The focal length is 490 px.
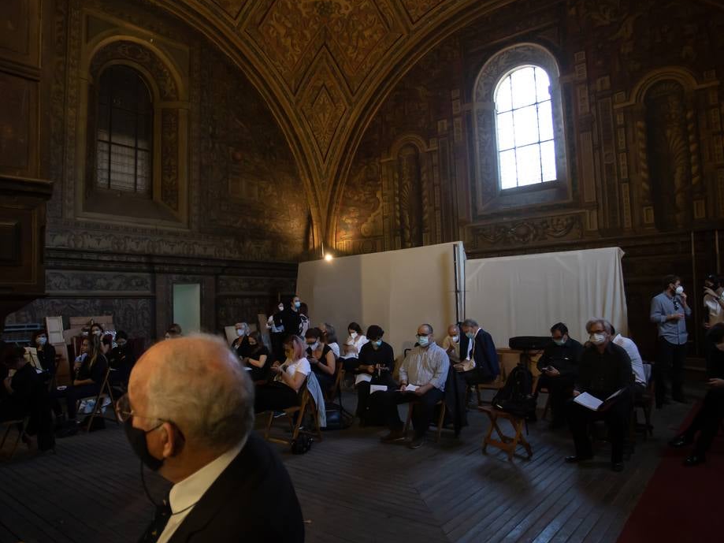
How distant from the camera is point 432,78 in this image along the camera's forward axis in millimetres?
12297

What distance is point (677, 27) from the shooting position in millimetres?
9512

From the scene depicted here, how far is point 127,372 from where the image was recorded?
697 cm

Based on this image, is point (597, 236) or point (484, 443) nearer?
point (484, 443)

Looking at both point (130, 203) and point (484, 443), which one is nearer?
point (484, 443)

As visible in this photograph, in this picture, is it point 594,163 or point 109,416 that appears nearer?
point 109,416

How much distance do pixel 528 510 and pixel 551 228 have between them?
25.3 ft

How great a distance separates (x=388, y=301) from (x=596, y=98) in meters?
5.96

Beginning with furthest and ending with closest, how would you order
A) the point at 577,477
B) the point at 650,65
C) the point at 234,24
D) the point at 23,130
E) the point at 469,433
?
the point at 234,24 > the point at 650,65 > the point at 469,433 > the point at 577,477 > the point at 23,130

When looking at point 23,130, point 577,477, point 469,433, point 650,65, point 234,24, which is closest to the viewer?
point 23,130

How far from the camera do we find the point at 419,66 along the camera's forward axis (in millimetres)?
12531

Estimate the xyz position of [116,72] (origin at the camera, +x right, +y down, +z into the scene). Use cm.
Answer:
(-561, -455, 1068)

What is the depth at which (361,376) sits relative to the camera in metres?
6.69

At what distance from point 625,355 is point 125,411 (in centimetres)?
502

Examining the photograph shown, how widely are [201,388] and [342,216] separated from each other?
12.8 metres

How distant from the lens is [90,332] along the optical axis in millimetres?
8510

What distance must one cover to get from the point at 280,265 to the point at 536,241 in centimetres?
651

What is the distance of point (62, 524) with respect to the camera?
354 centimetres

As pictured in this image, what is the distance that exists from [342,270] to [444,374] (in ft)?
21.2

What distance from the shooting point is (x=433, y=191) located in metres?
12.1

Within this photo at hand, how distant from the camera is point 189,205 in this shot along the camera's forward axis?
11304 mm

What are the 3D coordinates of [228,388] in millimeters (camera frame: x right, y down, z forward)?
(-329, 286, 1171)

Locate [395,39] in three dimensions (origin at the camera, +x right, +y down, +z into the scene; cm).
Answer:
(83, -598, 1253)
